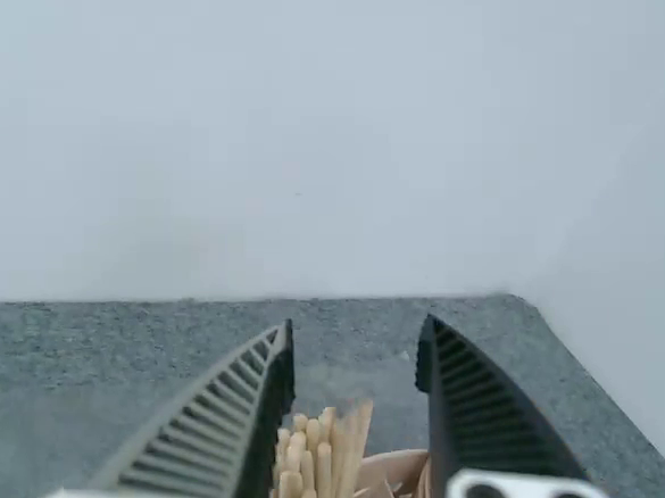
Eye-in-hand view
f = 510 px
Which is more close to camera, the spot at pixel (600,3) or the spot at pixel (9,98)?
The spot at pixel (9,98).
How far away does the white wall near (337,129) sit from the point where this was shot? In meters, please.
Approximately 0.439 m.
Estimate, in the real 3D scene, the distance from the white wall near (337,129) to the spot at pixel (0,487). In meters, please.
Approximately 0.347 m.
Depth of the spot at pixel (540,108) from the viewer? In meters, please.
Approximately 0.515 m.
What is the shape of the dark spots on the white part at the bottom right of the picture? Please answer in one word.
Round
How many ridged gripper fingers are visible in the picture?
There are two ridged gripper fingers visible.
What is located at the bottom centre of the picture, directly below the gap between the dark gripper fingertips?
It is a bundle of thin, pale, wooden-looking sticks.
